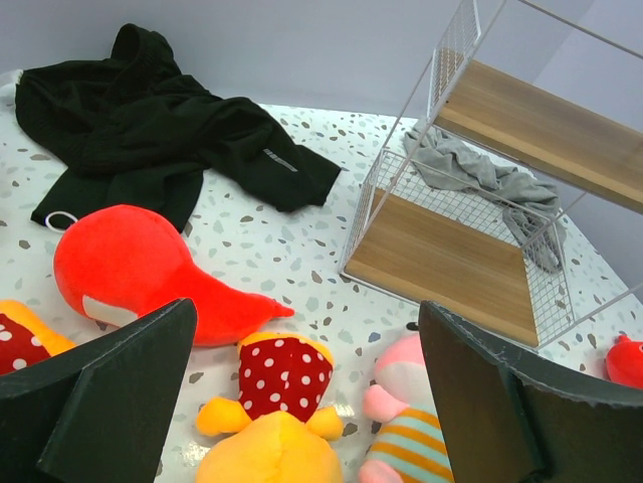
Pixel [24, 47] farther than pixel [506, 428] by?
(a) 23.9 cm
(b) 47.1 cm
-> b
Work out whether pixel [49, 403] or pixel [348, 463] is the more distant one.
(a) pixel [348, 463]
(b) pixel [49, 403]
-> a
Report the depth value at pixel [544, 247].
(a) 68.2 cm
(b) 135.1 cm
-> a
